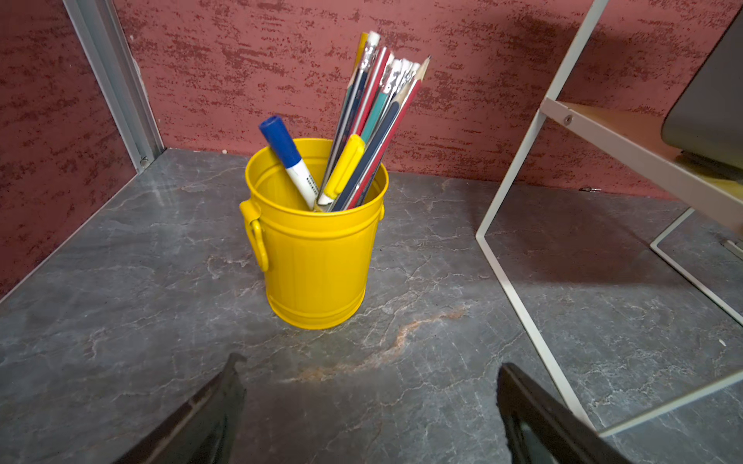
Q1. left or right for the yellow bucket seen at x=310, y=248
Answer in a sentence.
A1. Horizontally, the yellow bucket seen at x=310, y=248 is offset from the gripper to the left.

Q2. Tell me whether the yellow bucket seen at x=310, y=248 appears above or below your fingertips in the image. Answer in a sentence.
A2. The yellow bucket seen at x=310, y=248 appears above the fingertips in the image.

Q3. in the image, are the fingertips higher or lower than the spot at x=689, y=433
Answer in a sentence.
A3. The fingertips are higher in the image.

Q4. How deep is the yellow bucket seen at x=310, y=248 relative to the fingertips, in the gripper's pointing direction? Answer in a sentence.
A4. The approach-axis offset between the TCP and the yellow bucket seen at x=310, y=248 is 7.5 centimetres.

